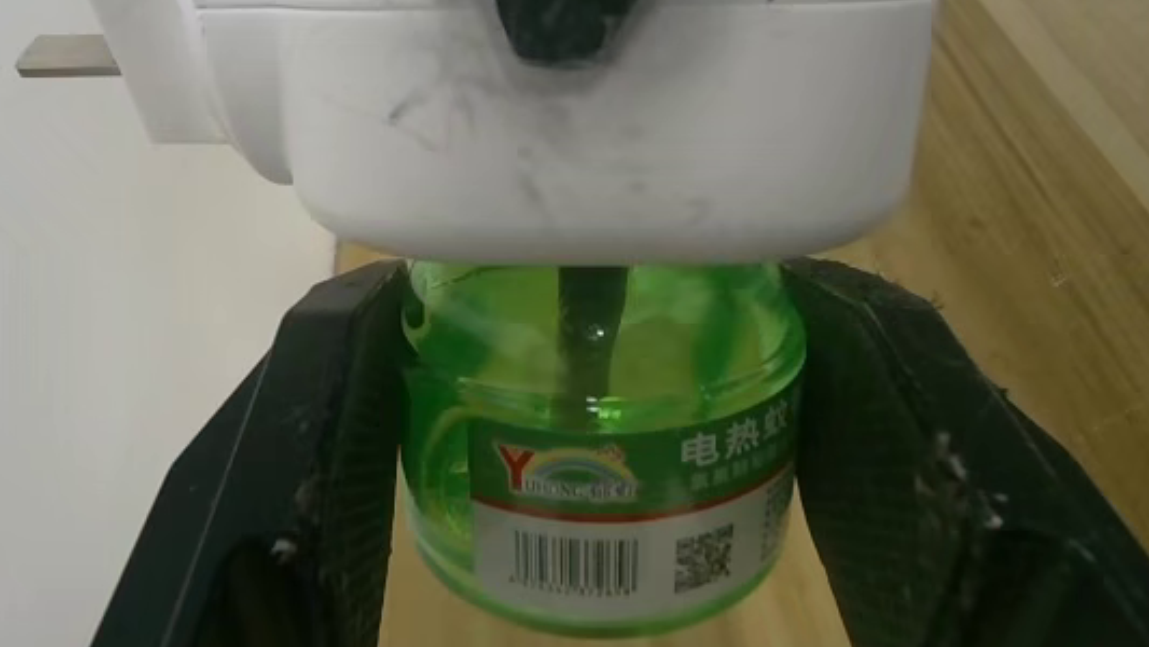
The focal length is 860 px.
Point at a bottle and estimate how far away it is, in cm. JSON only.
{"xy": [600, 436], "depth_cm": 7.2}
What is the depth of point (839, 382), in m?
0.077
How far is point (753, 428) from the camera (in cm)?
7.4
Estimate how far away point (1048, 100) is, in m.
0.239
